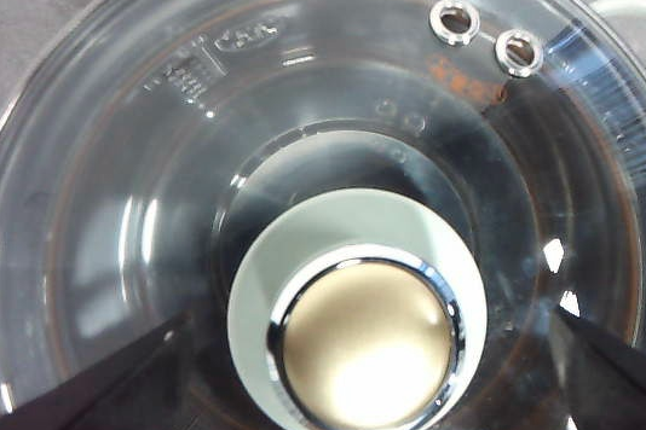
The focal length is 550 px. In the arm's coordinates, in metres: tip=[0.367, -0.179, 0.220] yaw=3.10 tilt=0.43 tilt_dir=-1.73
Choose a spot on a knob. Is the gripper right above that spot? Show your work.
Knob: at (367, 344)
Going straight down, the gripper lands at: (378, 325)
Gap right in the image: about -0.003 m
Gap up in the image: about -0.005 m
Image right, in the arm's axes = (cos(yaw), sin(yaw)) = (cos(3.10), sin(3.10)) = (-0.999, 0.042)
Image up, in the arm's axes = (-sin(yaw), cos(yaw)) = (-0.042, -0.999)
Move = gap right * image right + gap up * image up = -0.003 * (-0.999, 0.042) + (-0.005) * (-0.042, -0.999) = (0.003, 0.005) m
New position = tip + move = (0.367, -0.179) + (0.003, 0.005) = (0.370, -0.174) m
Length of the move = sqrt(0.003^2 + 0.005^2) = 0.006 m
Lined up (within 0.02 m)? 0.006 < 0.02, so yes
